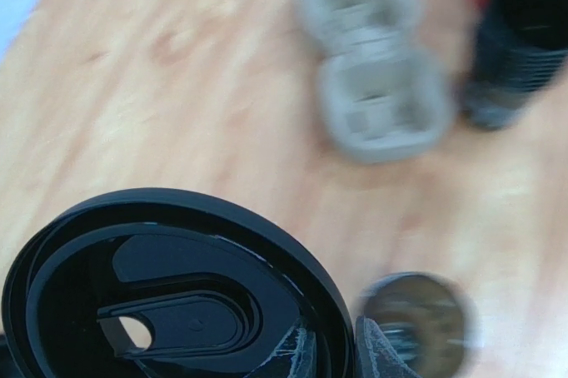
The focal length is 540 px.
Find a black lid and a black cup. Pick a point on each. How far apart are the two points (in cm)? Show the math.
Black lid: at (161, 285), depth: about 15.8 cm
Black cup: at (532, 27), depth: about 45.9 cm
Gap across the image: about 30.3 cm
Depth gap = 45.9 - 15.8 = 30.1 cm
Total distance = sqrt(gap across the image^2 + depth gap^2) = sqrt(30.3^2 + 30.1^2) = 42.7 cm
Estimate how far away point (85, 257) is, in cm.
15.0
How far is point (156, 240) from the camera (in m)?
0.150
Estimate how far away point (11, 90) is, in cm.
53.3
